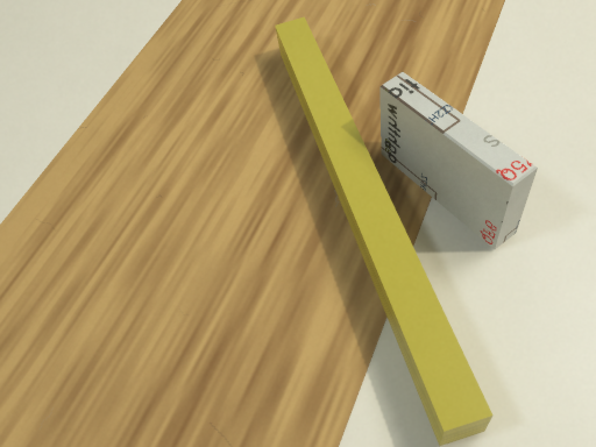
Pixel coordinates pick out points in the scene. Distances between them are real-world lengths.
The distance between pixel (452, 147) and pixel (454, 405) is 3.9 inches.
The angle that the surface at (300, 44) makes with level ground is 0°.
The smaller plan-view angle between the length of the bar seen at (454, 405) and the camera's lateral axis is 74°.
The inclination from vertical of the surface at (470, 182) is 0°.
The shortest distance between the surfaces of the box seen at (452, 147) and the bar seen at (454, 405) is 0.4 inches.
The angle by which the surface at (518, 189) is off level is 89°.
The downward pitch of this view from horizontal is 55°.
